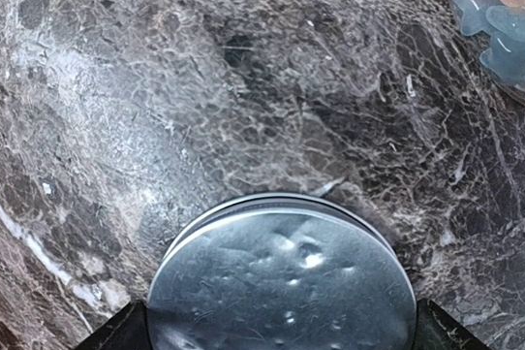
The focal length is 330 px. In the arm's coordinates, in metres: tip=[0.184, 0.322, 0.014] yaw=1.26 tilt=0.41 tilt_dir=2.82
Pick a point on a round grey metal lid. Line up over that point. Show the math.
Round grey metal lid: pixel (282, 289)
Going straight down, the gripper lands at: (279, 322)
Error right in the picture ≈ 0.001 m
Error up in the picture ≈ 0.016 m
Picture right, in the arm's axes = (cos(yaw), sin(yaw)) = (cos(1.26), sin(1.26)) = (0.306, 0.952)
Picture up, in the arm's axes = (-sin(yaw), cos(yaw)) = (-0.952, 0.306)
Move = error right × picture right + error up × picture up = 0.001 × (0.306, 0.952) + 0.016 × (-0.952, 0.306) = (-0.015, 0.006) m
Target = tip + move = (0.184, 0.322) + (-0.015, 0.006) = (0.169, 0.328) m
Length of the move = √((-0.015)² + 0.006²) = 0.016 m
Lined up before moving (within 0.02 m)? 0.016 < 0.02, so yes
